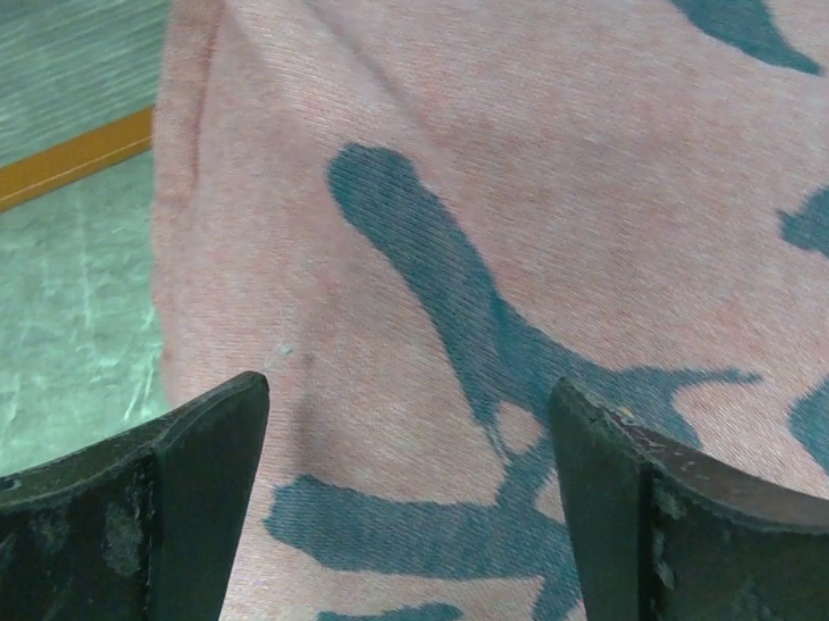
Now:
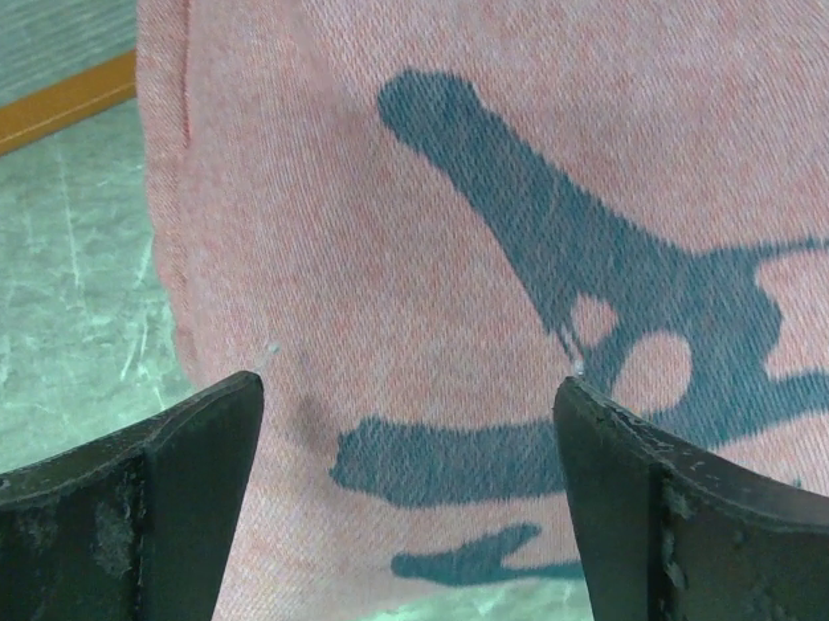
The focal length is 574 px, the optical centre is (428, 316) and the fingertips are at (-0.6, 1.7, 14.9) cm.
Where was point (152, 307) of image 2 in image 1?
[158, 351]
